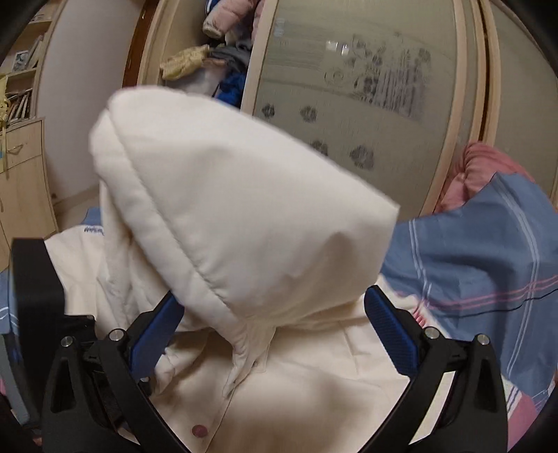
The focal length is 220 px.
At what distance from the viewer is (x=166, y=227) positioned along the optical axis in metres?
0.093

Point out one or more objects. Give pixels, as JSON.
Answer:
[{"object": "bed cover", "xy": [488, 251]}, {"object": "pink quilt", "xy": [485, 167]}, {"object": "hood", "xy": [244, 209]}]

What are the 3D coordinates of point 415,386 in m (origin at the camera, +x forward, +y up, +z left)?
(0.040, -0.047, -0.042)

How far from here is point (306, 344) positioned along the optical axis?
0.222 metres

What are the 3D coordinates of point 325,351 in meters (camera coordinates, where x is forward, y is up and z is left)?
(0.215, -0.142, -0.060)

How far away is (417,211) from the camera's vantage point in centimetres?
72.5

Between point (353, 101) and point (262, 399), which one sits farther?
point (353, 101)

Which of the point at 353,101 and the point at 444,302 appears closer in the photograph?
the point at 444,302

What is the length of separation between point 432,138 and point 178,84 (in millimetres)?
1127

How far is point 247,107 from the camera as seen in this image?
27.41 inches

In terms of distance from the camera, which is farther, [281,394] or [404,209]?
[404,209]

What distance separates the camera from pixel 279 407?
0.155 metres

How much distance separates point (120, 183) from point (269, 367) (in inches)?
8.41

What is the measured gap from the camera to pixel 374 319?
9.7 centimetres

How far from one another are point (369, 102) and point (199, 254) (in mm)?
774

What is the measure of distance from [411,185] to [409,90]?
36.6cm

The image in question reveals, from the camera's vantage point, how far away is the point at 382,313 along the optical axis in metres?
0.088

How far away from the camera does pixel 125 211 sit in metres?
0.089
